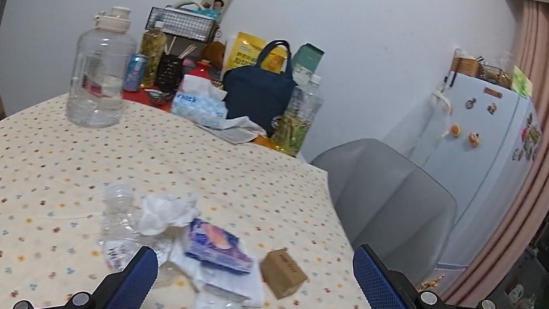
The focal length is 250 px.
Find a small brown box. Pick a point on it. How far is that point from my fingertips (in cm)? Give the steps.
Where the fingertips would meet: pixel (253, 243), depth ≈ 13.1 cm
Small brown box: pixel (283, 274), depth ≈ 23.4 cm
Forward = object depth − fingertip depth = 23.4 − 13.1 = 10.3 cm
Right of the fingertips ≈ 3.0 cm
Down from the fingertips ≈ 6.1 cm
Total distance = √(forward² + right² + down²) = √(10.3² + 3.0² + 6.1²) = 12.3 cm
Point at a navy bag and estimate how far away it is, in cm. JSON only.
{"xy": [258, 91], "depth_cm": 66.4}
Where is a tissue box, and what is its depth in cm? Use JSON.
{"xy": [198, 107], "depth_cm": 56.1}
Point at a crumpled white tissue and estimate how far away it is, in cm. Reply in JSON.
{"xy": [166, 213], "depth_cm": 19.7}
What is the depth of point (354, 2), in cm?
80.0
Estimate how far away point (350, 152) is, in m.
0.699
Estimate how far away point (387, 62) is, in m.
0.933
